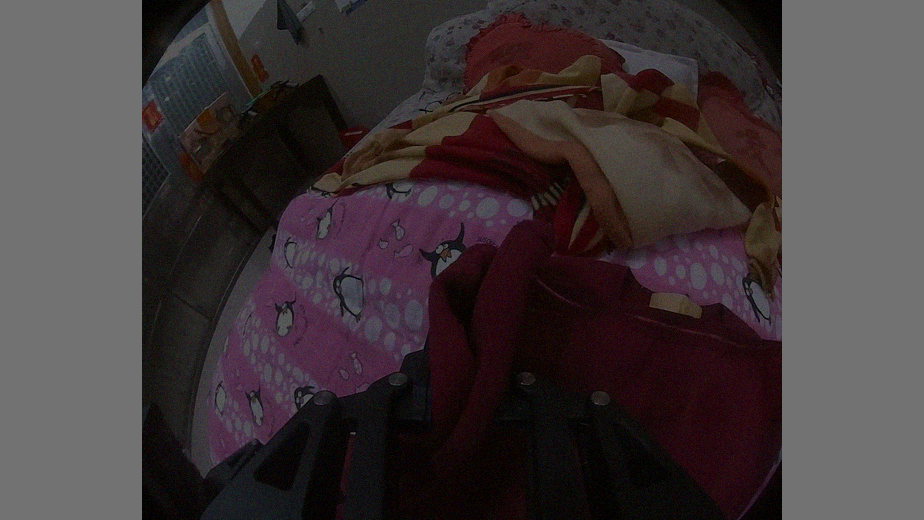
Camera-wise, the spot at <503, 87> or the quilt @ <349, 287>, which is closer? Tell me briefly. The quilt @ <349, 287>.
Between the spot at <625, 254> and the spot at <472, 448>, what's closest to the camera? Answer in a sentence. The spot at <472, 448> is closer to the camera.
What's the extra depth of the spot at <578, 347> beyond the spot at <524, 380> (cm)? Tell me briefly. By about 4.3 centimeters.
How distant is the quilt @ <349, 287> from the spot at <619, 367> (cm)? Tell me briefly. Around 23.5 centimeters.
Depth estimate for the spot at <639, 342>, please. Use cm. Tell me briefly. 11.0 centimeters from the camera.
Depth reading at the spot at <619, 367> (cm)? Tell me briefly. Around 10.9 centimeters.
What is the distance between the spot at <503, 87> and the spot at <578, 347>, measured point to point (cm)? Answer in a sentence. It comes to 34.9 centimeters.
